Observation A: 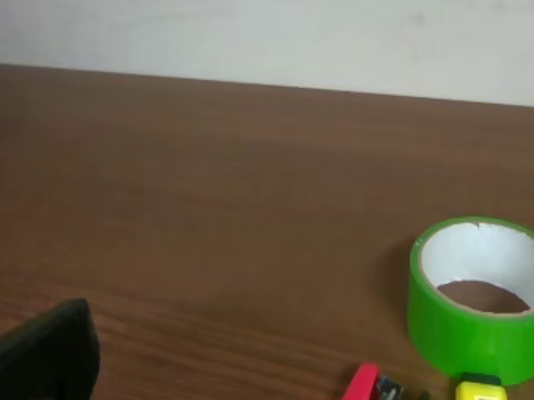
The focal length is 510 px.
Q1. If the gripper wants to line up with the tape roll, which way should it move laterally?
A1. right

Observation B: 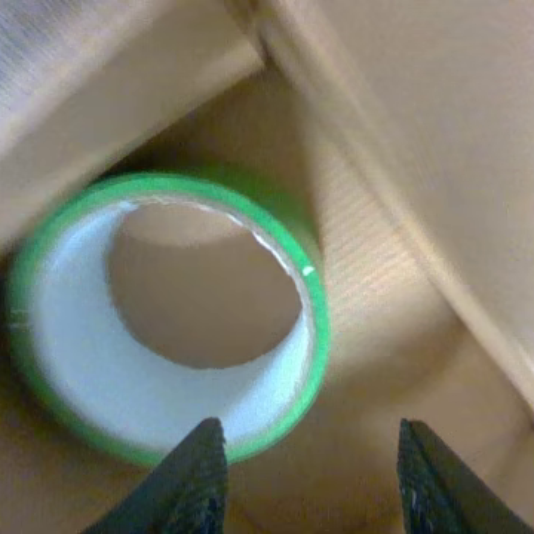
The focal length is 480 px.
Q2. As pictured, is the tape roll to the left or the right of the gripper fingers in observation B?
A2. left

